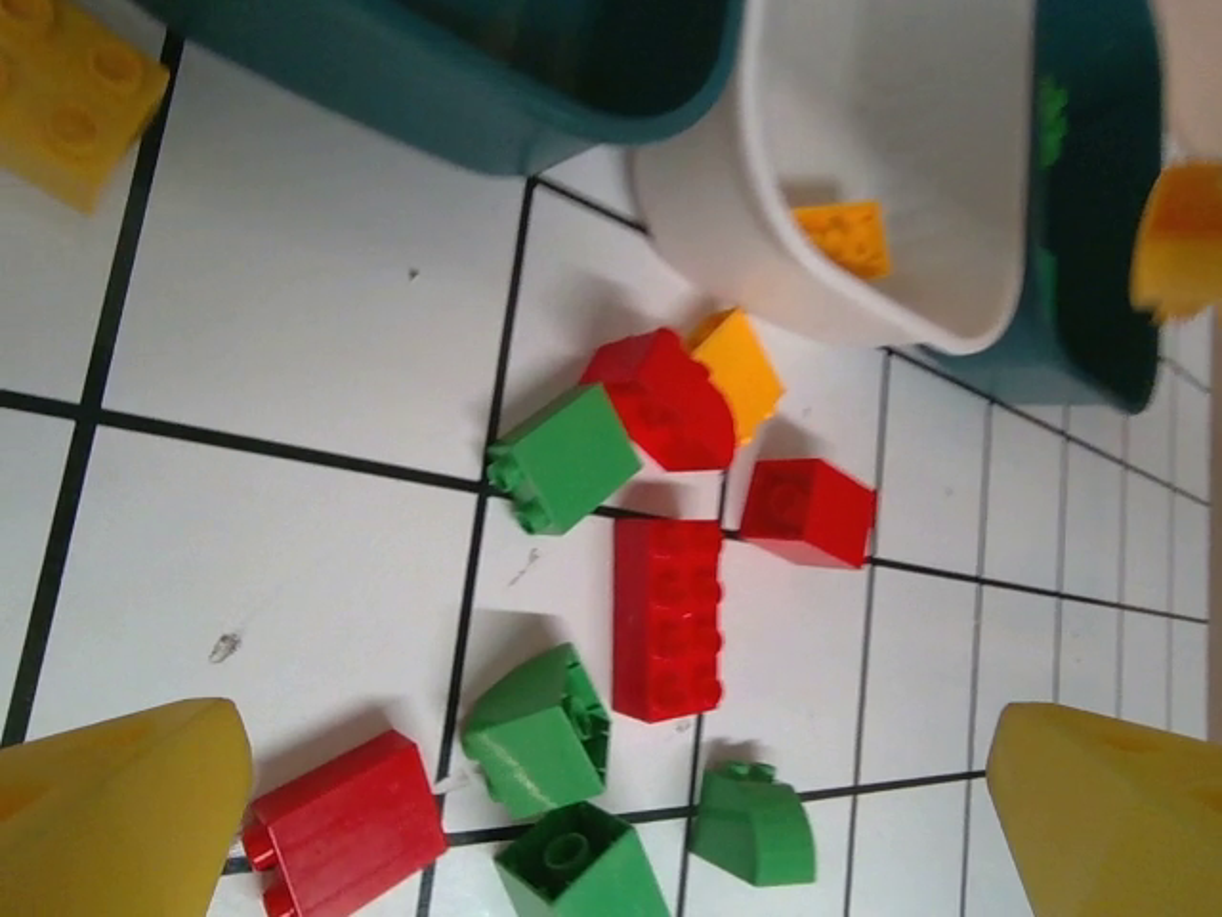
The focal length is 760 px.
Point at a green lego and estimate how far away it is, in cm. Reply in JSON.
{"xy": [569, 457], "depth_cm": 22.5}
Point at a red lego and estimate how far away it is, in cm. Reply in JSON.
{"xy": [350, 830], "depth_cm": 18.2}
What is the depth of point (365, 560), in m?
0.202
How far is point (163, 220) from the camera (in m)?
0.176
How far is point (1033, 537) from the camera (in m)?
0.440
